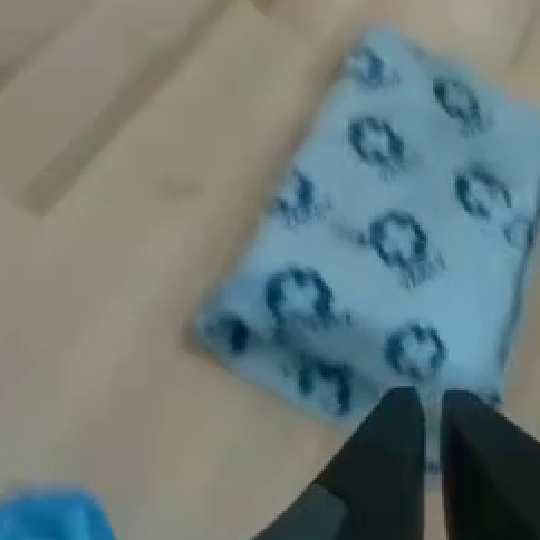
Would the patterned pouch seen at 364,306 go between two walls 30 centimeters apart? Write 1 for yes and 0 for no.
1
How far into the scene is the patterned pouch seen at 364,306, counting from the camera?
28.8 centimeters
